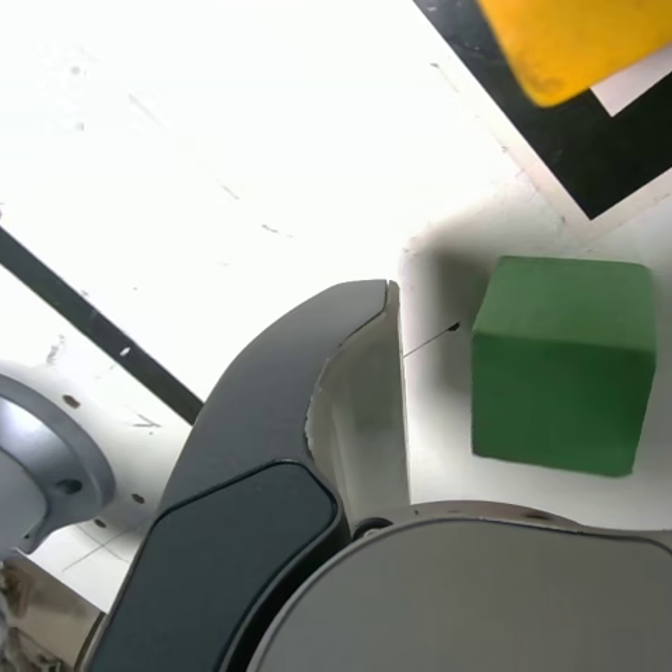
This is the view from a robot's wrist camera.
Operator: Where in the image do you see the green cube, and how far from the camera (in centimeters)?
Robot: column 562, row 363, 11.9 cm
